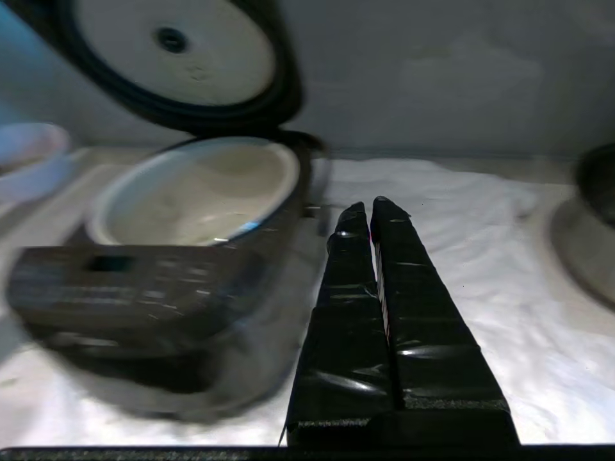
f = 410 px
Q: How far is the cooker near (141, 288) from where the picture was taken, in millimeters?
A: 326 millimeters
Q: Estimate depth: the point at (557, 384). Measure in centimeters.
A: 36.0 centimeters
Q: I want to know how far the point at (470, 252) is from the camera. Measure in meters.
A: 0.541 meters
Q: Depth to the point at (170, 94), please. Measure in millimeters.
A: 533 millimeters
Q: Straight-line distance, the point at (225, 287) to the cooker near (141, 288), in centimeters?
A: 6.4 centimeters
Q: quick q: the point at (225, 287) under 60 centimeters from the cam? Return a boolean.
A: True
